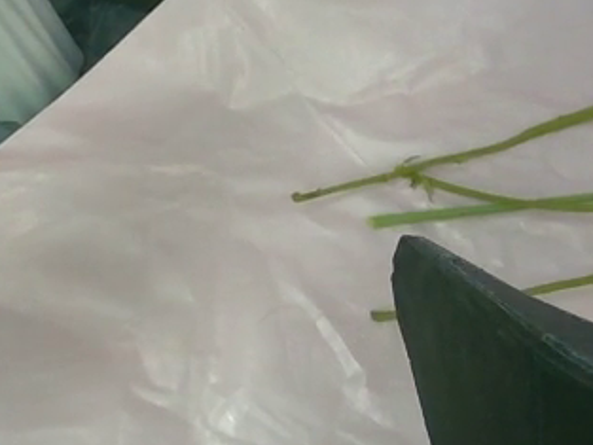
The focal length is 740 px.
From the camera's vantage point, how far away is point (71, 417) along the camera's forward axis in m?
0.416

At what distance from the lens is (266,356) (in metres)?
0.427

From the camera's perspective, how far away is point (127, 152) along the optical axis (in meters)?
0.467

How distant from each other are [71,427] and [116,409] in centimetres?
2.7

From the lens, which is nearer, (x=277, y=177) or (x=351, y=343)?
(x=351, y=343)

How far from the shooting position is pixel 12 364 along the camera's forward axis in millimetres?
429

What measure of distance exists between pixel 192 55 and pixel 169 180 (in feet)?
0.271

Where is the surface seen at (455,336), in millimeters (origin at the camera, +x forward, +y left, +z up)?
(122, -24, -17)

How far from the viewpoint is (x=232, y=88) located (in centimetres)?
47.6

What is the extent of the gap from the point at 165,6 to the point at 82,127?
96 millimetres

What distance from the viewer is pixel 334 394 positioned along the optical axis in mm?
415

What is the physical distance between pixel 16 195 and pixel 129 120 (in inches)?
3.47

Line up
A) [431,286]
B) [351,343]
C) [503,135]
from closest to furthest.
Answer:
[431,286] < [351,343] < [503,135]

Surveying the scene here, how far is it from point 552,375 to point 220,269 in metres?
0.364

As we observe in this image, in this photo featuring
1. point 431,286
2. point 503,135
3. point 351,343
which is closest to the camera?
point 431,286

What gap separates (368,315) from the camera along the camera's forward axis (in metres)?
0.428

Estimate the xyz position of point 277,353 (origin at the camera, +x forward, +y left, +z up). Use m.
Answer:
(0.427, 0.012, -0.073)

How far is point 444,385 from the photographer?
0.128m

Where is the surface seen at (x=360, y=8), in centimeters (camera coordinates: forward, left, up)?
(47.2, -4.1, 13.7)

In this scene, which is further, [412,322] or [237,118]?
[237,118]

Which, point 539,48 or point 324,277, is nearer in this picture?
point 324,277

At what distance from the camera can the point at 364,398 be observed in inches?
16.21
